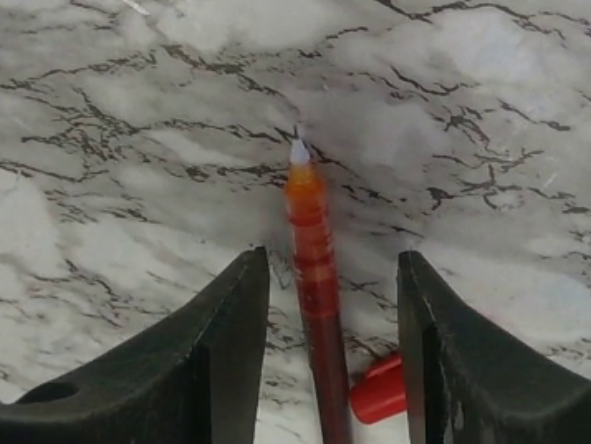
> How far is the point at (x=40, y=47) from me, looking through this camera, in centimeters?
About 13.6 cm.
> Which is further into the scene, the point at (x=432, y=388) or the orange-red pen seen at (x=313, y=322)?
The orange-red pen seen at (x=313, y=322).
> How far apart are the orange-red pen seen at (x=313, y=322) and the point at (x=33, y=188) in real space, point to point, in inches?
About 2.9 in.
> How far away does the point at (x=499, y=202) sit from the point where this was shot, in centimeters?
About 14.4 cm.
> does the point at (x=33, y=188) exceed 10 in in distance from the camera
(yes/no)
No.
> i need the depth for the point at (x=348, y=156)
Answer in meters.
About 0.142 m.
